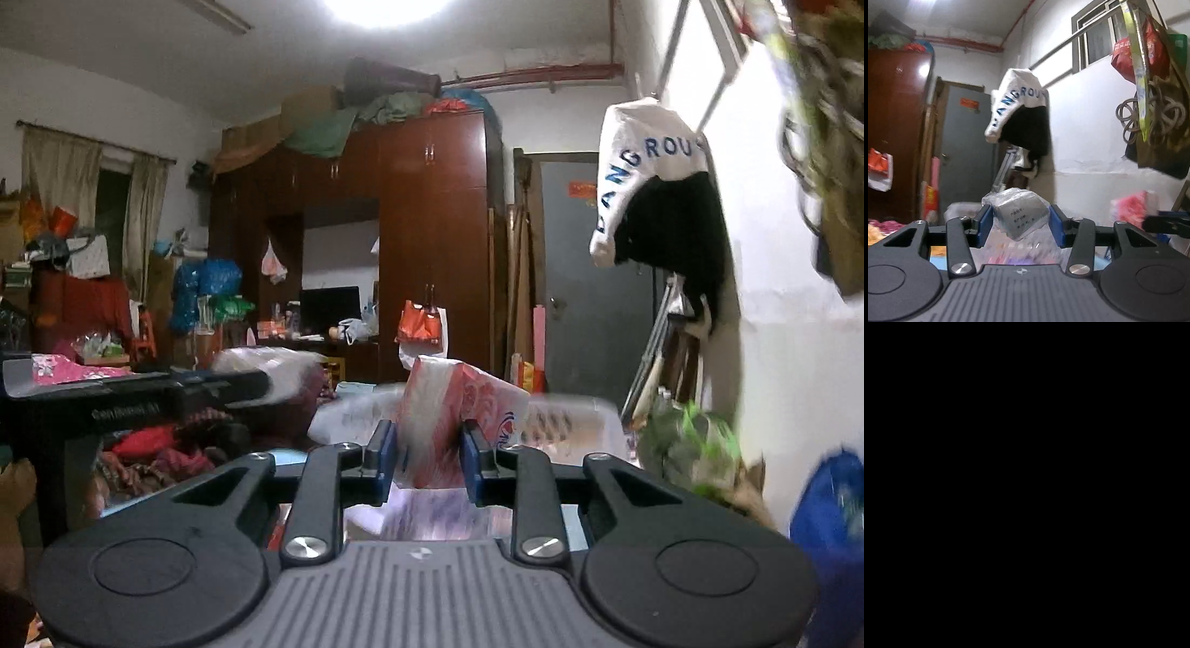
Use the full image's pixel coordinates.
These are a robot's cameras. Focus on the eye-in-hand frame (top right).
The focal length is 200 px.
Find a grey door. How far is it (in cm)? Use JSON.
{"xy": [966, 156], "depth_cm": 274.4}
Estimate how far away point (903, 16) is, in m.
2.126
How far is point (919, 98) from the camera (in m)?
2.150
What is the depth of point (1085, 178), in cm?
111.1
